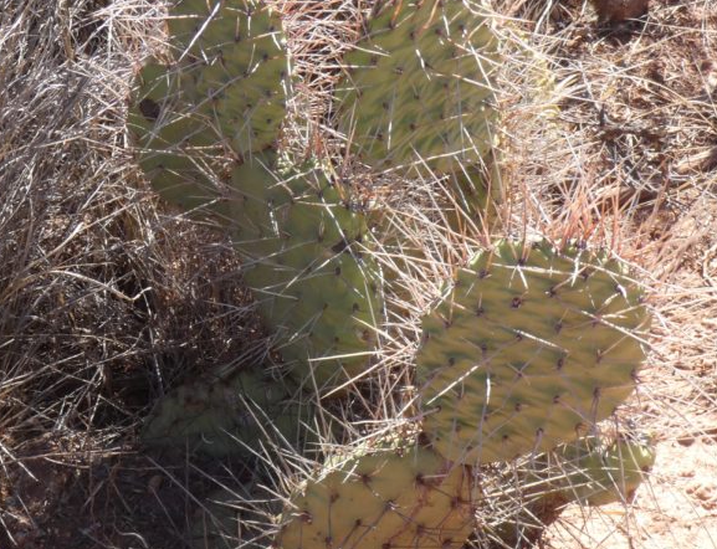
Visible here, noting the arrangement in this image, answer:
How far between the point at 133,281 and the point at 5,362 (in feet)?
1.47

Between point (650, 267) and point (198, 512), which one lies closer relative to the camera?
point (650, 267)

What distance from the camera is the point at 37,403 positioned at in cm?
267

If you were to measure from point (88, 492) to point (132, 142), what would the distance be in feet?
2.39

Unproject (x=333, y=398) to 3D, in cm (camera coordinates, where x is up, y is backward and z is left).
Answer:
(-24, -245, 5)

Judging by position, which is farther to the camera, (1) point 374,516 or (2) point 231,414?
(2) point 231,414

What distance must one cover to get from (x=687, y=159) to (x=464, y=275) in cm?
206

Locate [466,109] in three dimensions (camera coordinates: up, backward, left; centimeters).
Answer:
(32, -253, -21)

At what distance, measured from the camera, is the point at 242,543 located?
7.38 ft

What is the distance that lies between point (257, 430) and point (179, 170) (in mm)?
550

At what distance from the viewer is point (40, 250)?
2714 mm

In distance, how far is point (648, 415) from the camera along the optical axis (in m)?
2.19

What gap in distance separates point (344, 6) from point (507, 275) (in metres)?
0.96

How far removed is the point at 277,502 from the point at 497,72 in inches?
38.0

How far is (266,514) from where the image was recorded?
7.16 feet

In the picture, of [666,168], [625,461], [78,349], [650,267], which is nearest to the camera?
[650,267]

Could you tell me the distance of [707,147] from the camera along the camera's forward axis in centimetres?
384

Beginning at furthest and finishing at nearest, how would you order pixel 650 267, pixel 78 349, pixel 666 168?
pixel 666 168
pixel 78 349
pixel 650 267

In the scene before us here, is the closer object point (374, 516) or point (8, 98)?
point (374, 516)

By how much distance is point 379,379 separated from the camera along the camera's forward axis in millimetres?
2298

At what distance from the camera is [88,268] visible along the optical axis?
2.88 metres

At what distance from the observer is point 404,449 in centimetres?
206

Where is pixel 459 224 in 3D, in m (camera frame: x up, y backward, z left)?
(0.10, -2.55, -0.20)
